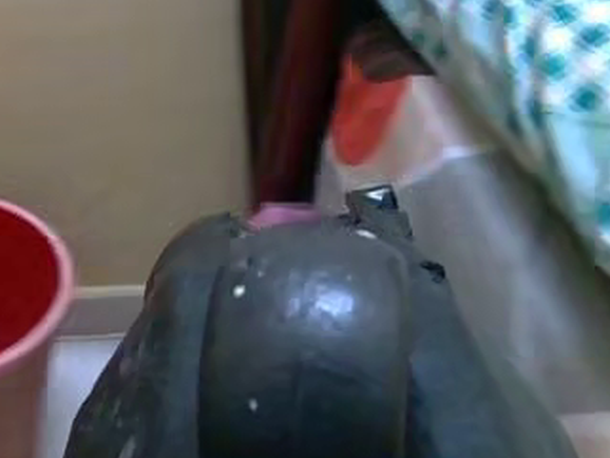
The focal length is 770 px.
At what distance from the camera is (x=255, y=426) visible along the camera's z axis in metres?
0.059

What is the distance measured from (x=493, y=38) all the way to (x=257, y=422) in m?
0.455

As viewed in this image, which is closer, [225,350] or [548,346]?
[225,350]

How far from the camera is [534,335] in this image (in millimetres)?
433

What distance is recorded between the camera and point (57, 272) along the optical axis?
2.516 feet

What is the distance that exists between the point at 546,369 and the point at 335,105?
37.6 centimetres

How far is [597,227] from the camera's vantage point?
36.4cm

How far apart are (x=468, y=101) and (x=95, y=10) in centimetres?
41.9

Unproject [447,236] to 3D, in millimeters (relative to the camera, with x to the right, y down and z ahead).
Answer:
(91, 5, 514)

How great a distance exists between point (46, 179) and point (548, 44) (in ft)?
2.031

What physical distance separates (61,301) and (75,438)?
0.696 m

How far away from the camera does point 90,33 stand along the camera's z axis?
0.776m

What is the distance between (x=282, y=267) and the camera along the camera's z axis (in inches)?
2.49

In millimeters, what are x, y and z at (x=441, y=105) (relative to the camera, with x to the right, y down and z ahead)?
(95, -87, 551)

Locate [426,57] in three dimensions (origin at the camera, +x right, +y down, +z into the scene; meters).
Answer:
(0.089, -0.126, 0.576)

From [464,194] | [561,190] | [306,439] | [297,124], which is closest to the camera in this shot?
[306,439]

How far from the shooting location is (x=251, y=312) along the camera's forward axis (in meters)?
0.060

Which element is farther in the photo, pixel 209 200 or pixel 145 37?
pixel 209 200

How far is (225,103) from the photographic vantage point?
0.862m

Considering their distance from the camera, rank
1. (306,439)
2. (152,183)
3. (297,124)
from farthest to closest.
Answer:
(152,183)
(297,124)
(306,439)

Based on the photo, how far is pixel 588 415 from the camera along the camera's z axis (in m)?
0.396

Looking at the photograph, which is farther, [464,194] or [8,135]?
[8,135]

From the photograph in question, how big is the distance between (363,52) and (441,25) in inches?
4.65
